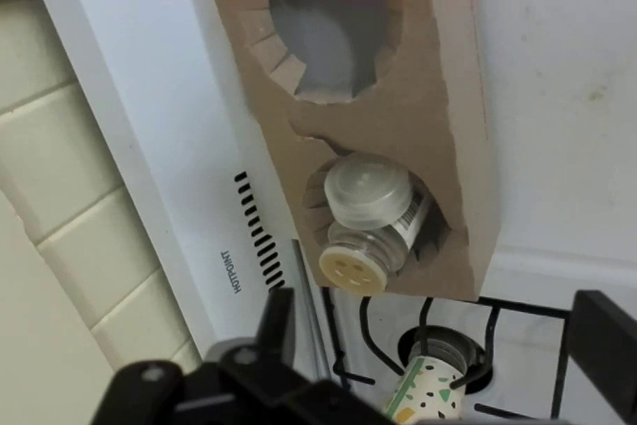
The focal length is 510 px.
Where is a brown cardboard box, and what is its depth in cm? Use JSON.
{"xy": [415, 119], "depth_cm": 23.6}
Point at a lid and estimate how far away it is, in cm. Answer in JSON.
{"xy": [368, 187], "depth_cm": 26.1}
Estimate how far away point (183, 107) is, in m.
0.37
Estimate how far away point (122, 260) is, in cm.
42.7
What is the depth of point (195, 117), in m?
0.38
